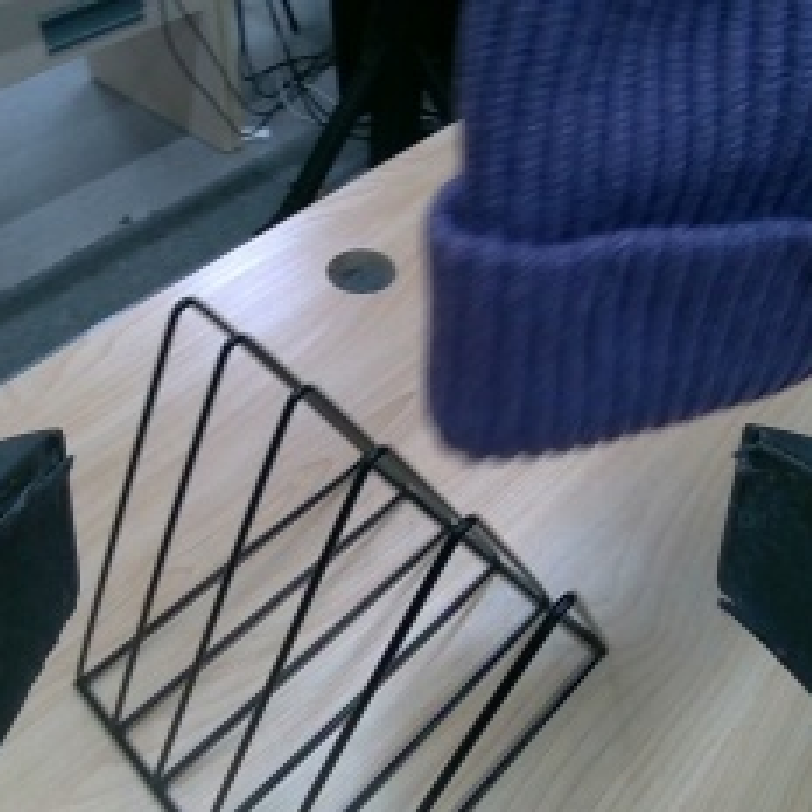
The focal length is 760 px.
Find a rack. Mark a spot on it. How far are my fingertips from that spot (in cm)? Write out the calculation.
Where the fingertips would meet: at (380, 470), depth ≈ 11.4 cm
Rack: at (337, 656), depth ≈ 35.5 cm
Ahead = object depth - fingertip depth = 35.5 - 11.4 = 24.1 cm
Right of the fingertips ≈ 0.1 cm
Down from the fingertips ≈ 10.3 cm
Total distance = sqrt(ahead^2 + right^2 + down^2) = sqrt(24.1^2 + 0.1^2 + 10.3^2) = 26.2 cm
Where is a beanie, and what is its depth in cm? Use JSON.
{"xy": [715, 145], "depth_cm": 14.9}
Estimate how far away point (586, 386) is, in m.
0.170
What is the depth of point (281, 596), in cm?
37.4
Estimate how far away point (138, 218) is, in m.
1.548
